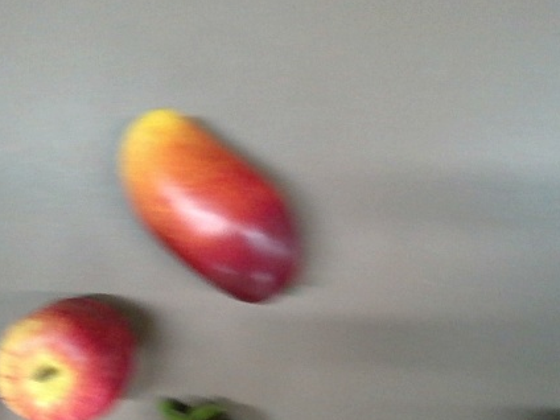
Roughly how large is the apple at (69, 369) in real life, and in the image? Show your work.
Actual size ≈ 6.7 cm
Endpoints: (36, 310), (97, 419)
Apparent size = sqrt((97 - 36)^2 + (419 - 310)^2) = 125 px
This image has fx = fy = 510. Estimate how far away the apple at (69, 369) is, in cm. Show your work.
Distance = focal length * actual size / apparent size = 510 * 6.7 / 125 = 27.3 cm
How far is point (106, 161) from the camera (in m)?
0.304
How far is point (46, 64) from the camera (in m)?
0.295
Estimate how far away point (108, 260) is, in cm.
31.5
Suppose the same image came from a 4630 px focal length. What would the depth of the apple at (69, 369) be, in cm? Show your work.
Distance = focal length * actual size / apparent size = 4630 * 6.7 / 125 = 248.2 cm
